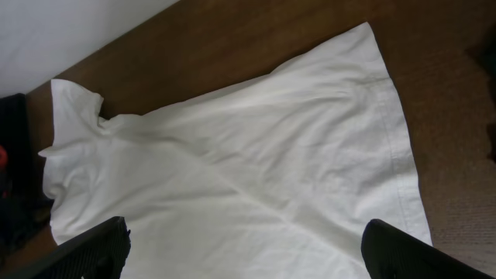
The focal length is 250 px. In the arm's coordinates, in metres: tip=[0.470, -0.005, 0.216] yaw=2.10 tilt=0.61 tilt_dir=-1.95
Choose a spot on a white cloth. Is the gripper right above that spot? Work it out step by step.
White cloth: pixel (249, 177)
Spot straight below the gripper: (319, 175)
Gap right in the picture ≈ -0.091 m
Gap up in the picture ≈ -0.006 m
Picture right, in the arm's axes = (cos(yaw), sin(yaw)) = (cos(2.10), sin(2.10)) = (-0.505, 0.863)
Picture up, in the arm's axes = (-sin(yaw), cos(yaw)) = (-0.863, -0.505)
Move = gap right * picture right + gap up * picture up = -0.091 * (-0.505, 0.863) + (-0.006) * (-0.863, -0.505) = (0.051, -0.076) m
Target = tip + move = (0.470, -0.005) + (0.051, -0.076) = (0.521, -0.081) m
Length of the move = sqrt(0.051^2 + (-0.076)^2) = 0.092 m
Lined up (within 0.02 m)? 0.092 >= 0.02, so no
